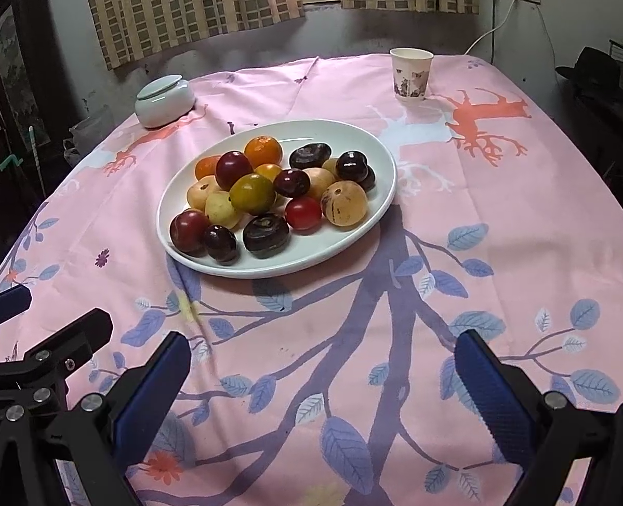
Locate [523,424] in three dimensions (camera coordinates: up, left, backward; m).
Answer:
(-0.044, -0.053, -0.059)

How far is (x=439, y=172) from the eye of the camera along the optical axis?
333mm

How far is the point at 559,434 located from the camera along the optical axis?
4.7 centimetres

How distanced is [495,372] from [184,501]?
0.650 feet

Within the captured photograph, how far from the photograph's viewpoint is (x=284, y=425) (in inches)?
7.46

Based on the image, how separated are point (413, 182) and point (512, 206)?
112mm

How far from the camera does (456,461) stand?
15.0cm

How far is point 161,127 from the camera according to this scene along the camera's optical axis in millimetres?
596

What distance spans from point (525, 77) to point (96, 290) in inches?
58.03

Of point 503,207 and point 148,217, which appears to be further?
point 148,217

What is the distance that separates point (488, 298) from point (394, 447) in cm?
13.4

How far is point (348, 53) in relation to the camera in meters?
1.051

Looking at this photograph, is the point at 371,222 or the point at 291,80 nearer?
the point at 371,222

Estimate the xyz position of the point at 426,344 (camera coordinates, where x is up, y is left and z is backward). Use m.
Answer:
(-0.065, -0.081, -0.210)

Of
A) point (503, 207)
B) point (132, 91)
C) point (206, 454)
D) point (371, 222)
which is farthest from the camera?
point (132, 91)

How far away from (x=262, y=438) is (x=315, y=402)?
0.044m

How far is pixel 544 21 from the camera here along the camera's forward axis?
0.737 metres

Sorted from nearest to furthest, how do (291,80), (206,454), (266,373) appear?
1. (206,454)
2. (266,373)
3. (291,80)

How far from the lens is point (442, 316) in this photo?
0.726 ft

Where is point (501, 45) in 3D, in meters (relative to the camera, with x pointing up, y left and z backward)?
(0.794, -0.725, -0.874)

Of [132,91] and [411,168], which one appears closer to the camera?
[411,168]

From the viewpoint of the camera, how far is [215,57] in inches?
44.00

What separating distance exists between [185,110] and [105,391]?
22.81 inches
